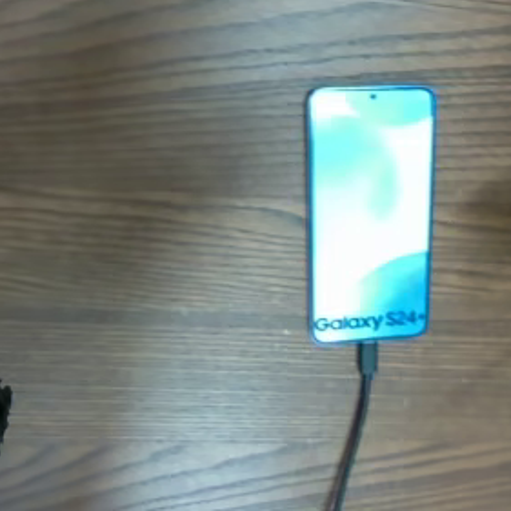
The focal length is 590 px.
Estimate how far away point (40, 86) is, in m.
0.320
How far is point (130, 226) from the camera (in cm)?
34.3
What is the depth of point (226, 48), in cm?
33.1
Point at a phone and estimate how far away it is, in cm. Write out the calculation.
Pixel: (370, 120)
Endpoints: (370, 86), (374, 339)
Size in pixels = sqrt((374 - 370)^2 + (339 - 86)^2) = 253 px
Actual size: about 15.6 cm
Depth = focal length * actual size / size in pixels = 590 * 15.6 / 253 = 36.4 cm
